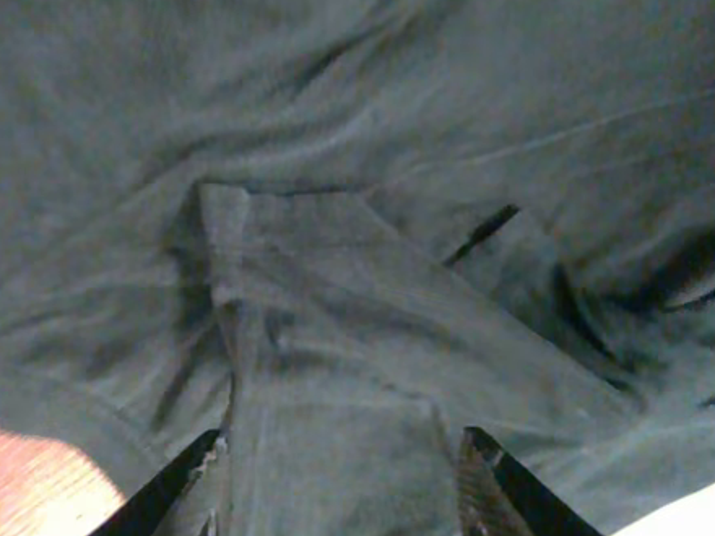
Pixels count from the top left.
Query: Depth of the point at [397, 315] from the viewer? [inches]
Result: Approximately 8.9 in.
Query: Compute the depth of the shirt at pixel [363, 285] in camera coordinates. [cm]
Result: Approximately 21.9 cm.
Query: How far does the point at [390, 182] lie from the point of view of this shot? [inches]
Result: Approximately 8.4 in.
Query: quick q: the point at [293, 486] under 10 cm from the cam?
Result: No.
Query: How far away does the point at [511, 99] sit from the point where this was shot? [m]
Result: Approximately 0.217 m.
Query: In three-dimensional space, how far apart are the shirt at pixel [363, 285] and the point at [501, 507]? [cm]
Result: Approximately 15.2 cm.
